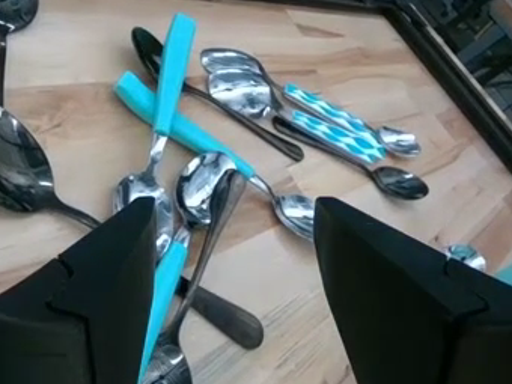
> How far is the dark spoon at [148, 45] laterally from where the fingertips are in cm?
4.1 to the left
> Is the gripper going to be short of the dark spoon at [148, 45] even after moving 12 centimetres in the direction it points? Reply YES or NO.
YES
